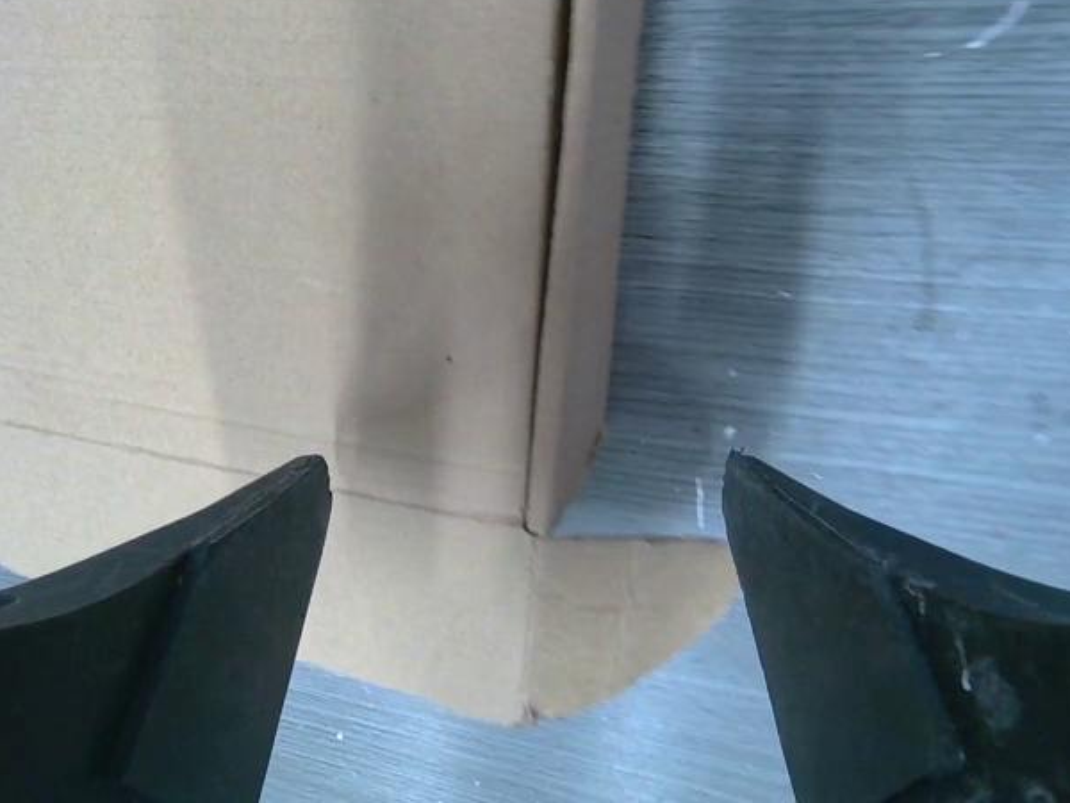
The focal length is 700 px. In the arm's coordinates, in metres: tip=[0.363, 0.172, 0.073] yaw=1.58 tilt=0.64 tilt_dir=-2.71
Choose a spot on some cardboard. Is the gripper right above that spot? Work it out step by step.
Cardboard: pixel (298, 195)
Where the gripper would land: (518, 466)
Offset right in the image ≈ -0.046 m
Offset up in the image ≈ 0.055 m
Image right, in the arm's axes = (cos(yaw), sin(yaw)) = (cos(1.58), sin(1.58)) = (-0.009, 1.000)
Image up, in the arm's axes = (-sin(yaw), cos(yaw)) = (-1.000, -0.009)
Move = offset right × image right + offset up × image up = -0.046 × (-0.009, 1.000) + 0.055 × (-1.000, -0.009) = (-0.055, -0.046) m
New position = tip + move = (0.363, 0.172) + (-0.055, -0.046) = (0.308, 0.126) m
Length of the move = √((-0.055)² + (-0.046)²) = 0.072 m
Lined up (within 0.02 m)? 0.072 ≥ 0.02, so no
